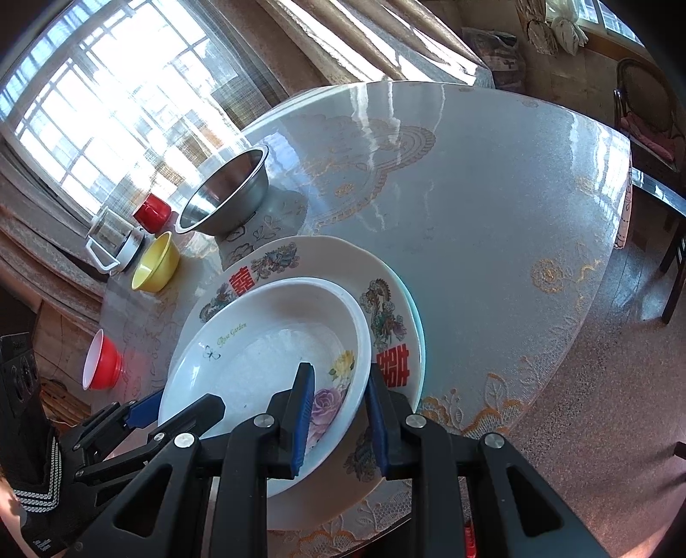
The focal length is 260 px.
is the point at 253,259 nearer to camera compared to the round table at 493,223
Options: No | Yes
No
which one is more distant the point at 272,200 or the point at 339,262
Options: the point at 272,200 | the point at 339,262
the point at 272,200
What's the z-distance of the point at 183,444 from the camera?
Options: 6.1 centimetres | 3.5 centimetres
6.1 centimetres
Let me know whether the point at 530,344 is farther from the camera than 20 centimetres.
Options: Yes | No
No
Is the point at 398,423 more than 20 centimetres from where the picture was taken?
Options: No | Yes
No
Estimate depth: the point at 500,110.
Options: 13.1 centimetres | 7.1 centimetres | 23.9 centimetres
23.9 centimetres
